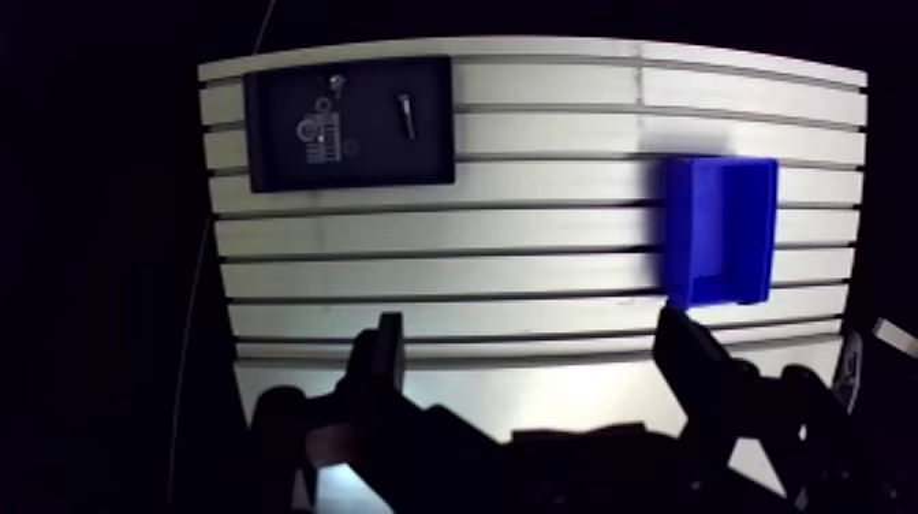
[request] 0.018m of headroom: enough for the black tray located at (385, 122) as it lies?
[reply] no
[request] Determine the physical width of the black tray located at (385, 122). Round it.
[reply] 0.13m
